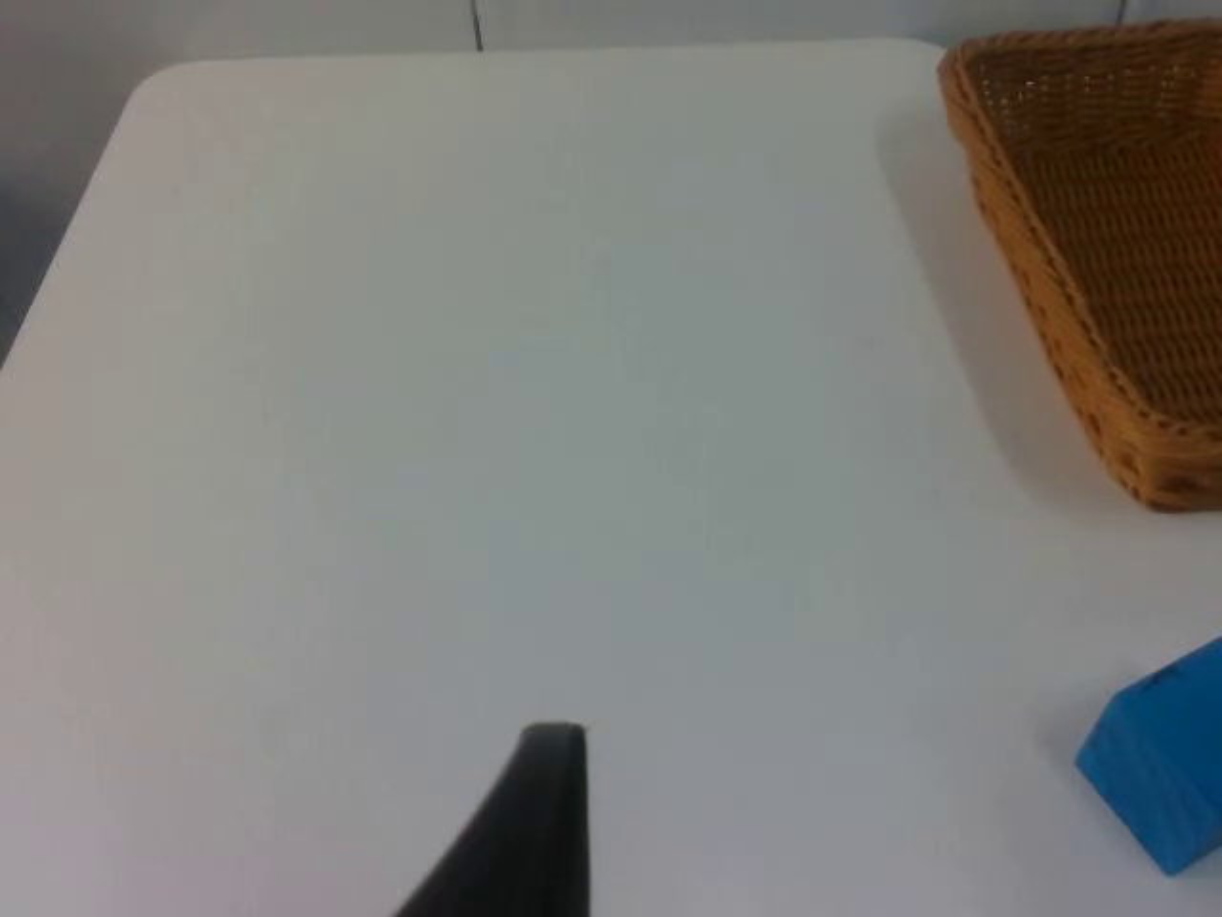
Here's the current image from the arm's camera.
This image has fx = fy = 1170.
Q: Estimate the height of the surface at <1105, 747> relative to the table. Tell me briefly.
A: Its height is 0.9 inches.
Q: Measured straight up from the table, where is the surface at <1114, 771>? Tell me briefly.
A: Its height is 0.7 inches.
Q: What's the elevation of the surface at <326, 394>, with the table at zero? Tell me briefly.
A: Its height is 0.0 inches.
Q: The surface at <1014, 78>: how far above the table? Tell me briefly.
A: Its height is 1.9 inches.
